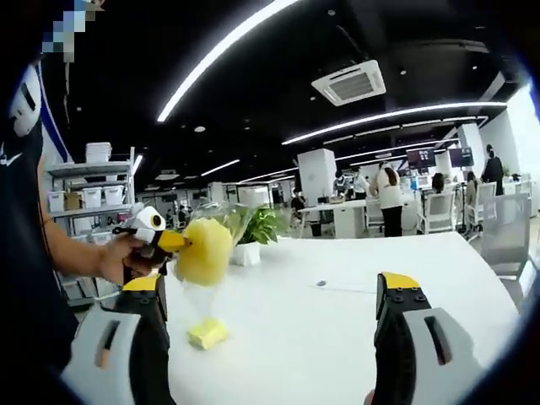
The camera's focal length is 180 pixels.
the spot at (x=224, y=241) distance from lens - 20 cm
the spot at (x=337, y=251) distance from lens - 89 cm
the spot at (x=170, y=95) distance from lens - 199 cm
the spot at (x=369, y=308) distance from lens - 37 cm
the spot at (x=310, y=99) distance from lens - 263 cm
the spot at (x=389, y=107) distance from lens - 267 cm
